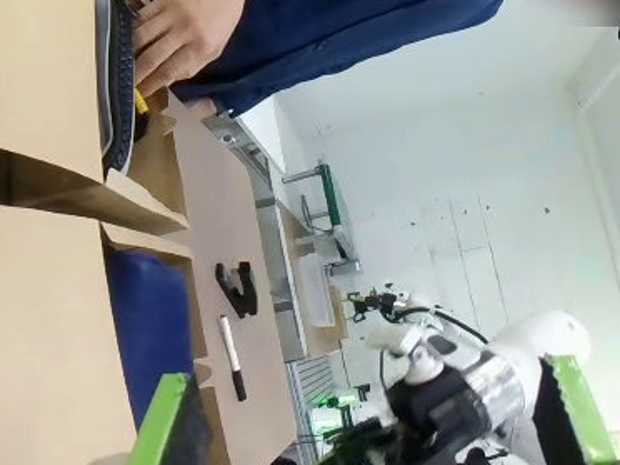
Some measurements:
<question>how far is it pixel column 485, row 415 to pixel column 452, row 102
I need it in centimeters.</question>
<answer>Close to 340.2 centimeters.</answer>
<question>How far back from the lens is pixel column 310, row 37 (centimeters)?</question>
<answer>Roughly 80.1 centimeters.</answer>
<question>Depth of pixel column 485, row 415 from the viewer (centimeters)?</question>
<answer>54.5 centimeters, roughly.</answer>
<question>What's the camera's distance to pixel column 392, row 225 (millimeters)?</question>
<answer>Roughly 3664 millimeters from the viewpoint.</answer>
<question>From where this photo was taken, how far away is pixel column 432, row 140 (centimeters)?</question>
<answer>Close to 371.4 centimeters.</answer>
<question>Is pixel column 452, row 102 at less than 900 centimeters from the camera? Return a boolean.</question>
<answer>true</answer>
